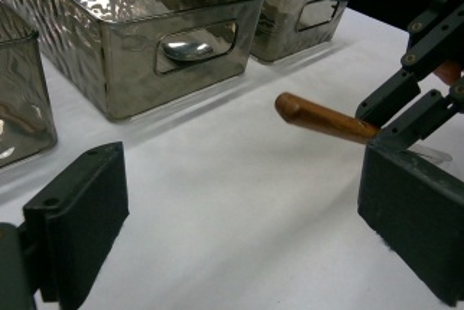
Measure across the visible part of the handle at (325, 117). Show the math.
Actual size ≈ 1.1 cm
Opposite edges: (320, 132), (329, 109)
Size in pixels = √((329 - 320)² + (132 - 109)²) = 25 px
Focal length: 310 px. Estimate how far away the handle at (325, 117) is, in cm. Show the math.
Depth = focal length × actual size / size in pixels = 310 × 1.1 / 25 = 13.6 cm
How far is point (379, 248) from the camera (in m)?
0.186
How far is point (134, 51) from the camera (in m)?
0.201
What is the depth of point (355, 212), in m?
0.204
